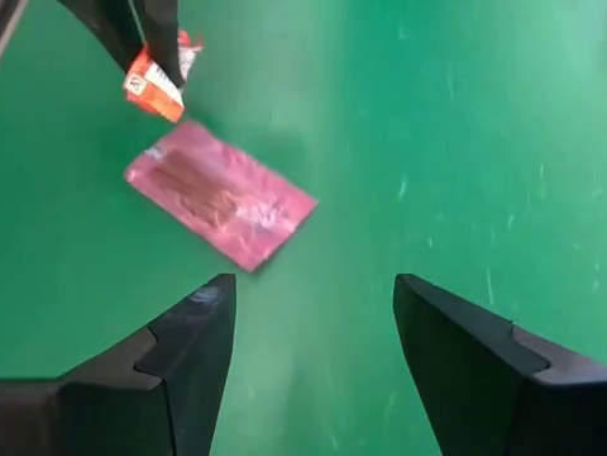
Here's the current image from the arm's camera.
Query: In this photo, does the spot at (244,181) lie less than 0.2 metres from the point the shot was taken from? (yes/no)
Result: no
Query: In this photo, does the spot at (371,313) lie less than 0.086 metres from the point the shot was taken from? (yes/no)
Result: no
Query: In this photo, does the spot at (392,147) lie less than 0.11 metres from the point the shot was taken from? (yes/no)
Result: no
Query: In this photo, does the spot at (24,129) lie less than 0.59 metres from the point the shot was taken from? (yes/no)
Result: yes
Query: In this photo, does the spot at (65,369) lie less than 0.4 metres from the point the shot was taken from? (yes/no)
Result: yes
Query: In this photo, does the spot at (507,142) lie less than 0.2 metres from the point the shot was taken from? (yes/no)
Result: no
